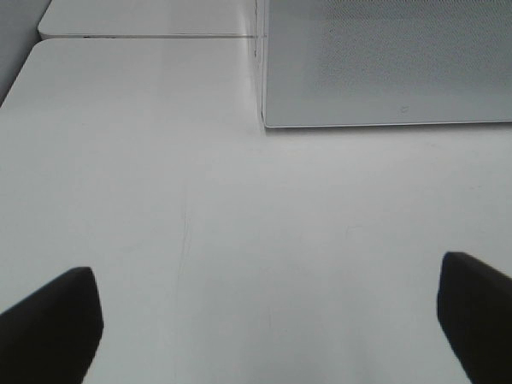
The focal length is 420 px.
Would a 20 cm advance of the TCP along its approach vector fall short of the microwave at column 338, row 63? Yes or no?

Yes

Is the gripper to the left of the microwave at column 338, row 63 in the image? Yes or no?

Yes

